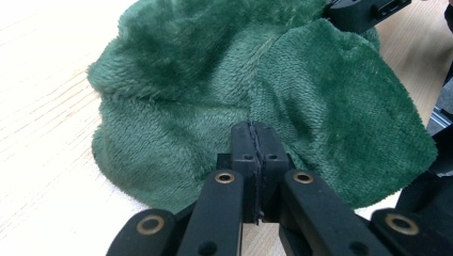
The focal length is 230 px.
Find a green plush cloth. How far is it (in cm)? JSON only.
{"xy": [214, 69], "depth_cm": 12.3}
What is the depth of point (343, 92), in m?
0.093
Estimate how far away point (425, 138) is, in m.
0.088
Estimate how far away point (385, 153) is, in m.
0.087
